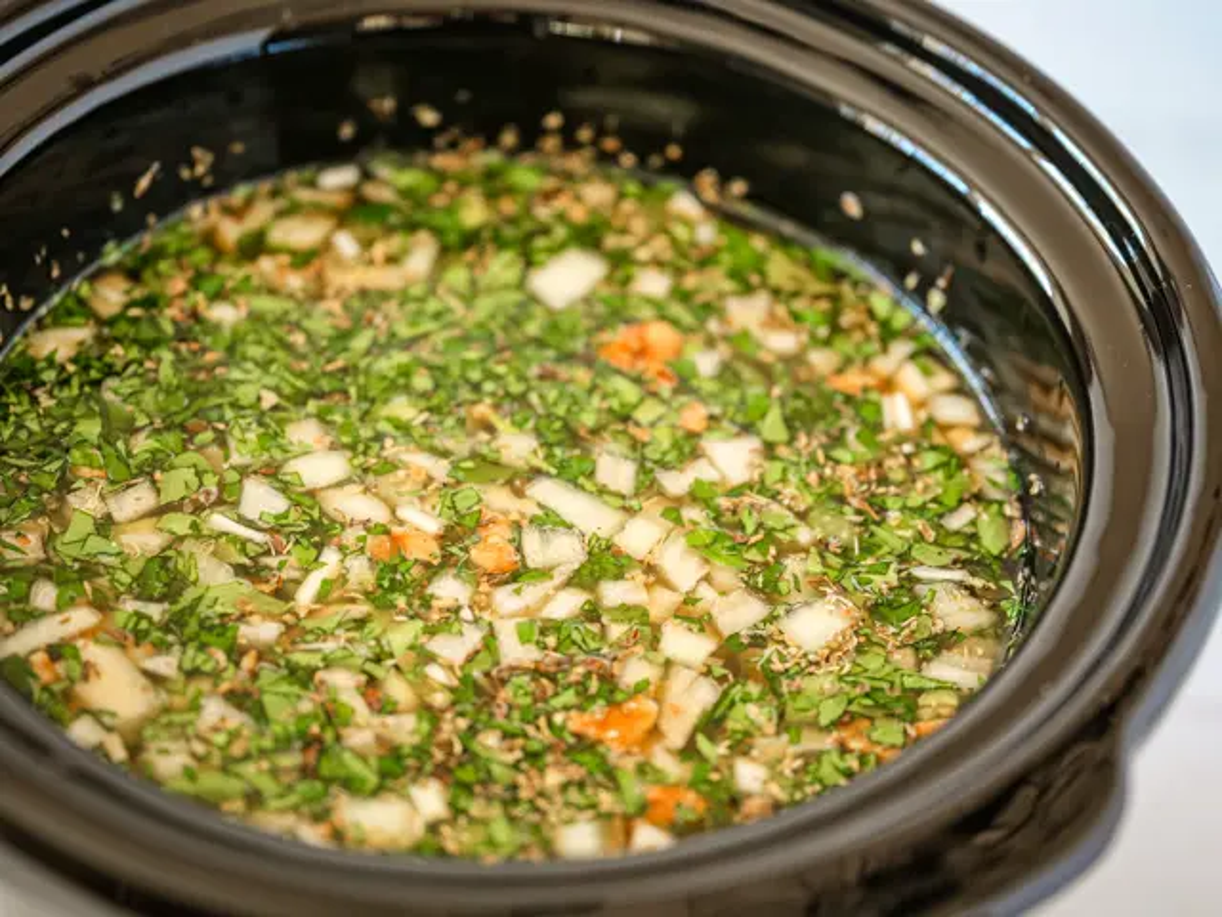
Taking depth into account, what's the distance between the diced onion seen at 577,507 and the diced carrot seen at 617,723?
Options: 0.7 cm | 2.8 cm | 1.4 cm | 5.6 cm
5.6 cm
Estimate the distance from the camera to the diced carrot seen at 617,723.
Options: 30.1 cm | 12.7 cm | 46.2 cm | 19.6 cm
46.2 cm
What's the camera depth reading for the diced onion seen at 577,507?
Options: 518.1 cm | 109.2 cm | 237.8 cm | 50.1 cm
50.1 cm
Tell me if the spot at 627,692 is nearer to the camera than 20 cm.
Options: Yes | No
No
